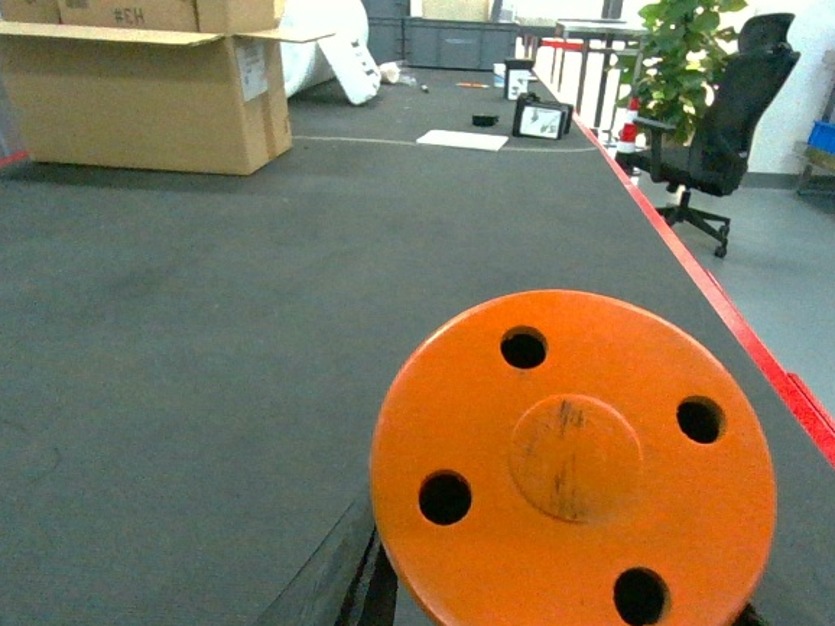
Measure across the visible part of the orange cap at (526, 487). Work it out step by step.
True size ≈ 4.7 cm
Edges: (371, 487), (775, 487)
Apparent size = 775 - 371 = 404 px
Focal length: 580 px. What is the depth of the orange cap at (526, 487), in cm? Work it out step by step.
Depth = focal length * true size / apparent size = 580 * 4.7 / 404 = 6.7 cm
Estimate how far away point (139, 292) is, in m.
0.719
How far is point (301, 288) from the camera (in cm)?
74.8
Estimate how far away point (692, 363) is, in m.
0.069
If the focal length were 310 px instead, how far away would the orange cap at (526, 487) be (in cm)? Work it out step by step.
Depth = focal length * true size / apparent size = 310 * 4.7 / 404 = 3.6 cm
